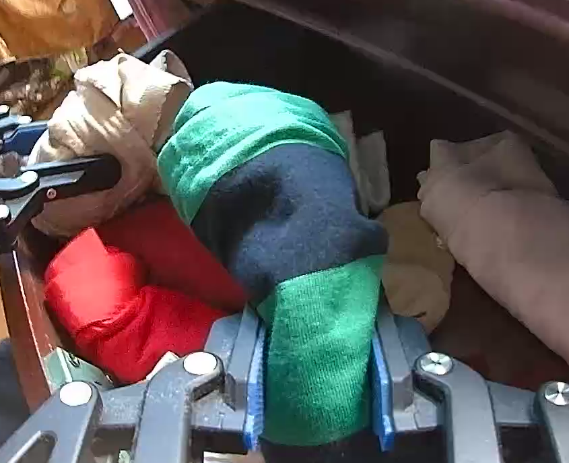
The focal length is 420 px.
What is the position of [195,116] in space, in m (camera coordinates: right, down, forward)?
(-0.025, -0.031, 0.110)

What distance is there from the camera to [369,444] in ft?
0.26

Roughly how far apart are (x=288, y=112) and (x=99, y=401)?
0.08m

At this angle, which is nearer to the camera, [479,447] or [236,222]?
[479,447]

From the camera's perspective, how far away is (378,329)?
0.287 ft

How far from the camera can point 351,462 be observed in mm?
80

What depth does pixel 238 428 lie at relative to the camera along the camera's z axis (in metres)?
0.07

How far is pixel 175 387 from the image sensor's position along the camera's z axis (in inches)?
2.78

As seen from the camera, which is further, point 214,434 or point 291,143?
point 291,143

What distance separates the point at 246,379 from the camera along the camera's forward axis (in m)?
0.07

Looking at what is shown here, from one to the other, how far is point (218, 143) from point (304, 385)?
0.06 metres

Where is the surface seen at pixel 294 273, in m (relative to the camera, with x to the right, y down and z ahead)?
(0.002, 0.009, 0.086)

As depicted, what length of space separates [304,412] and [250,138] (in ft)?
0.20

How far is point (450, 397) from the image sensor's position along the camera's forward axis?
0.07 metres

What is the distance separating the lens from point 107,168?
0.547 feet

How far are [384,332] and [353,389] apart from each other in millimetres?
14

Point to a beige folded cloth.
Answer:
[530, 239]
